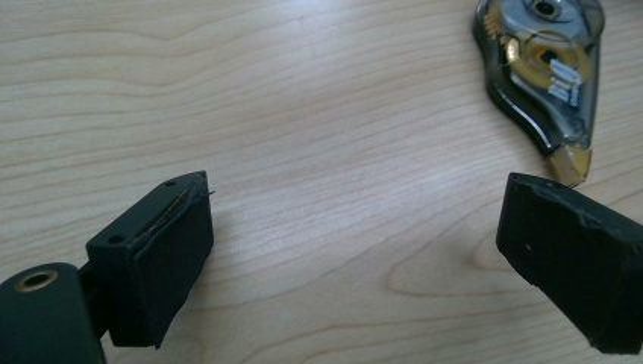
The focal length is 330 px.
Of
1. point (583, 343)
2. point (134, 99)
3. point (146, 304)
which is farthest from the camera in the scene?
point (134, 99)

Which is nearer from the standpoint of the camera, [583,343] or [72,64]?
[583,343]

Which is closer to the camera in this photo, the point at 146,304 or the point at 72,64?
the point at 146,304

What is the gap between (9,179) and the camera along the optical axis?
10.7cm

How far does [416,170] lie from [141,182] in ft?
0.31

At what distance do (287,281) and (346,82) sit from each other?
3.13 inches

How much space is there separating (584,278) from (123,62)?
160 millimetres

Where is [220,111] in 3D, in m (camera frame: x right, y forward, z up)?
(-0.038, 0.122, 0.026)

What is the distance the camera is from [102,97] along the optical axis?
0.401ft

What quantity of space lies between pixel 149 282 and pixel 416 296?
0.07 metres

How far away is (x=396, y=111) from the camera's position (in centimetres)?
12.7

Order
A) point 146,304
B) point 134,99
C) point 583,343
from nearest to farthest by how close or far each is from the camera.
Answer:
point 146,304 < point 583,343 < point 134,99

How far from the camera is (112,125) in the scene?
11.7cm

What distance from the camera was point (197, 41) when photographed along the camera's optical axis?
0.448ft

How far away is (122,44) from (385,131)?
11.3 cm

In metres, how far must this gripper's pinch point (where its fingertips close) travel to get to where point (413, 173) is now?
0.02

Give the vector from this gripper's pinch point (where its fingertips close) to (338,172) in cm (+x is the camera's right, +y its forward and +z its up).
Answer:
(-0.4, 0.3, 0.5)

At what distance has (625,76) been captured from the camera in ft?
0.46

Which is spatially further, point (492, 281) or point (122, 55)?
point (122, 55)

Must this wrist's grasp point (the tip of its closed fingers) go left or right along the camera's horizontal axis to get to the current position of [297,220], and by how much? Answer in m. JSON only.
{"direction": "left", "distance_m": 0.017}

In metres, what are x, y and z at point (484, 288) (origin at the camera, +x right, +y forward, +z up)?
(0.050, 0.100, -0.032)

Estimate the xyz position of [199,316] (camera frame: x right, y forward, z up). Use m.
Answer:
(-0.035, 0.093, -0.038)

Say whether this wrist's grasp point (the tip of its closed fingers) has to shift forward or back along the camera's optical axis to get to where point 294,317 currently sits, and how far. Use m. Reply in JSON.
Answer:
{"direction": "back", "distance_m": 0.017}

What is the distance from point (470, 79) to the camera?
136mm

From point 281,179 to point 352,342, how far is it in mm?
55

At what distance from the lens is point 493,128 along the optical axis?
12.6 cm

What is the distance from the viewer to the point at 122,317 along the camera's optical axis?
62mm
